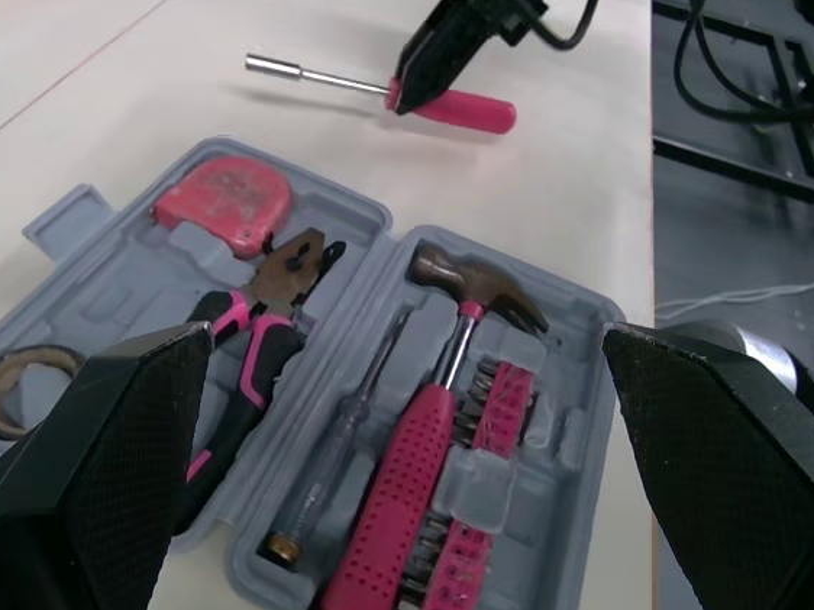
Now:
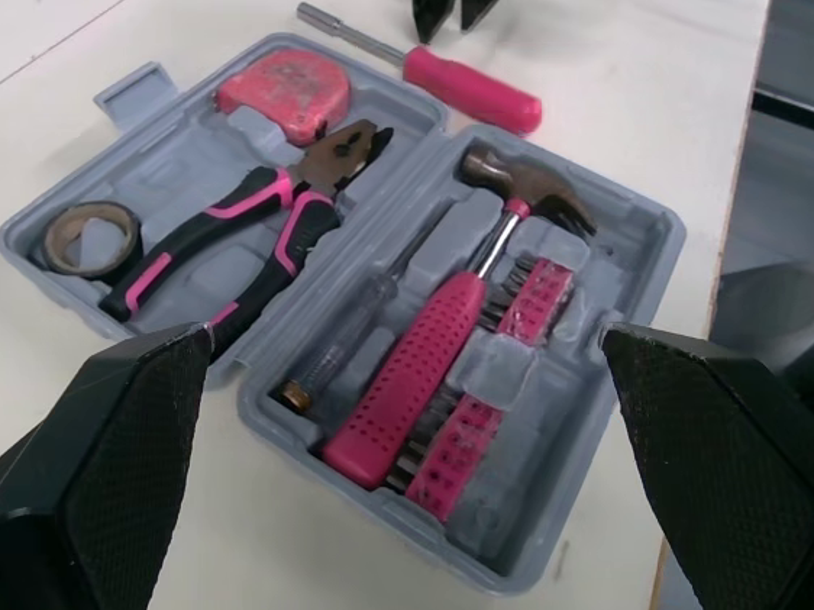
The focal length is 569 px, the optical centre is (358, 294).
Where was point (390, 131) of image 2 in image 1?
[342, 244]
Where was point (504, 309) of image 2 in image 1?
[476, 420]
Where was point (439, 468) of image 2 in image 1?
[441, 608]
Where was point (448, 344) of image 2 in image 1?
[429, 467]
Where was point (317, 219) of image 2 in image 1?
[280, 344]
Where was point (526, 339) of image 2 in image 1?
[502, 452]
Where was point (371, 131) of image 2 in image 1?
[320, 240]
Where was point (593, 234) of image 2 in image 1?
[545, 331]
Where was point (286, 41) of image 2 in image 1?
[220, 146]
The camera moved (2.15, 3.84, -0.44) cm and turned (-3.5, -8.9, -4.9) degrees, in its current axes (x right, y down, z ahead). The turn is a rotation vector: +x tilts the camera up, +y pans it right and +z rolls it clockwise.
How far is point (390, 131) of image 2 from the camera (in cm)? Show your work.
Match in image 1: (342, 244)
Lens distortion: small
With the camera's turn undone = (342, 244) rotated by (3.5, 8.9, 4.9) degrees = (437, 211)
Shift in y = 211 - 131 = 80 px
Pixels from centre = 211 - 294 = -83 px
Depth = (focal length * move down - pixels from centre * move ahead) / shift = (569 * 3.84 - (-83) * (-0.44)) / 80 = (2184.96 - 36.52) / 80 = 2148.44 / 80 = 26.9 cm
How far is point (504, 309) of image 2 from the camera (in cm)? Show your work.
Match in image 1: (476, 420)
Lens distortion: small
With the camera's turn undone = (476, 420) rotated by (3.5, 8.9, 4.9) degrees = (560, 402)
Shift in y = 402 - 309 = 93 px
Pixels from centre = 402 - 294 = 108 px
Depth = (focal length * move down - pixels from centre * move ahead) / shift = (569 * 3.84 - 108 * (-0.44)) / 93 = (2184.96 - (-47.52)) / 93 = 2232.48 / 93 = 24.0 cm
